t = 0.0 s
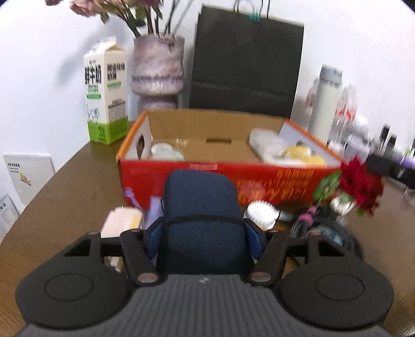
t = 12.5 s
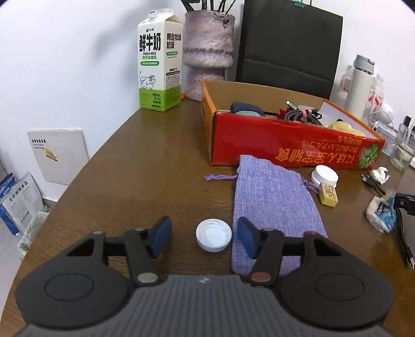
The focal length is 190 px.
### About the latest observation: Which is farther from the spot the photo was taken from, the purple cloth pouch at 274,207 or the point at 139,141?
point at 139,141

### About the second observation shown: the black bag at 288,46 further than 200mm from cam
yes

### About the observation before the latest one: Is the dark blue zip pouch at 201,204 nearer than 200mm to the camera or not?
yes

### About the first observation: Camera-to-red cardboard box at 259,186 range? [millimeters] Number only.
233

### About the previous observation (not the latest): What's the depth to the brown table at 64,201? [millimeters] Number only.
221

